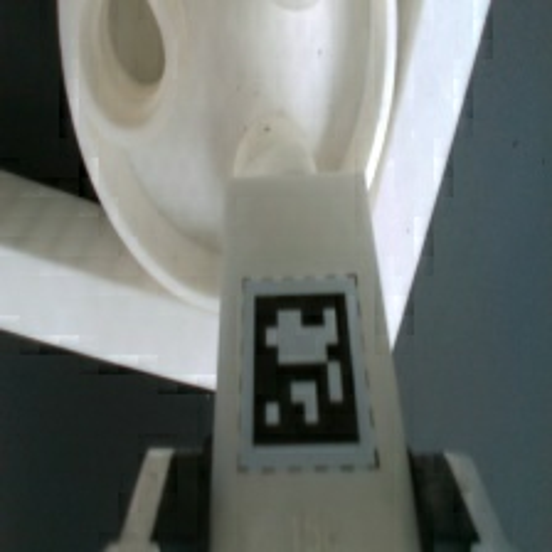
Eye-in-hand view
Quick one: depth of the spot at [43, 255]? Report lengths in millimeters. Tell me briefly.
Seen from the camera, the spot at [43, 255] lies at a depth of 137mm.
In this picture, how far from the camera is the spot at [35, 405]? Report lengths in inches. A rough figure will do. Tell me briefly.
Along the camera's viewing axis, the spot at [35, 405] is 7in out.
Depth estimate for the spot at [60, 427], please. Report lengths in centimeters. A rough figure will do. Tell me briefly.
The estimated depth of the spot at [60, 427] from the camera is 19cm.
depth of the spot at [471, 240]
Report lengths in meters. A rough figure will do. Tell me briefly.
The distance from the camera to the spot at [471, 240] is 0.17m.
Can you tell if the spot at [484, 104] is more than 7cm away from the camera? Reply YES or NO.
YES
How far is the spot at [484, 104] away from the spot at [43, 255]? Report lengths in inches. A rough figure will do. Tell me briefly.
Measured point to point, the spot at [484, 104] and the spot at [43, 255] are 7in apart.
